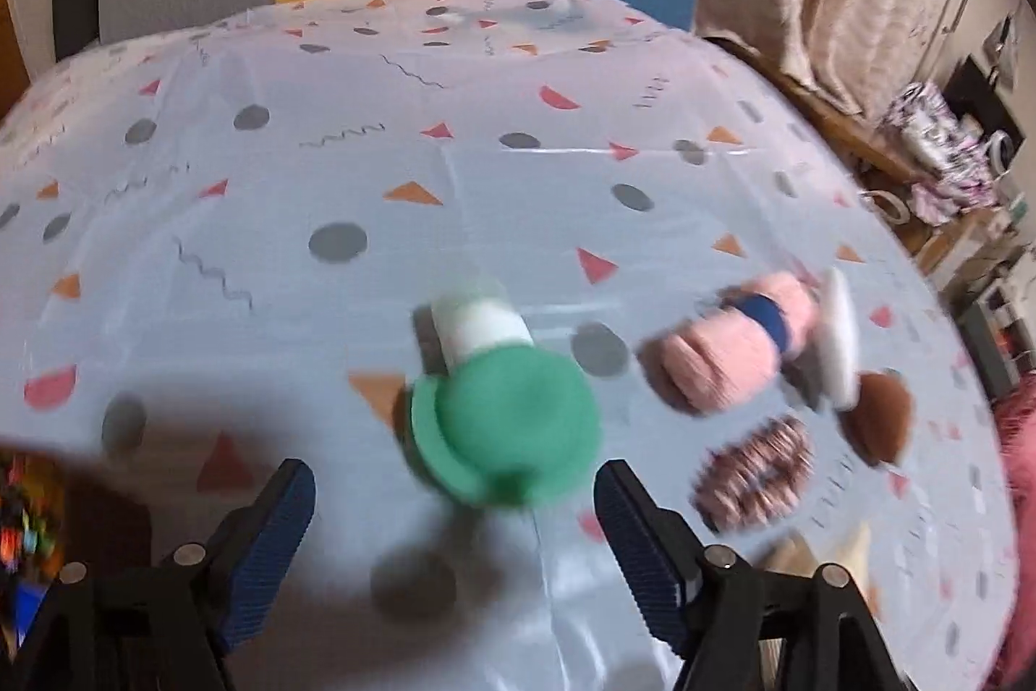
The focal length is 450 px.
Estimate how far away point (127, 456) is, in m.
0.147
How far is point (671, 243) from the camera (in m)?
0.260
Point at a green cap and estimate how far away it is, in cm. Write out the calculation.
Pixel: (508, 432)
Opposite edges: (477, 355), (538, 502)
Size in pixels = √((538 - 477)² + (502 - 355)²) = 159 px
Real size ≈ 5.8 cm
Depth = focal length · real size / size in pixels = 450 · 5.8 / 159 = 16.4 cm
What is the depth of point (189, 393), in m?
0.167
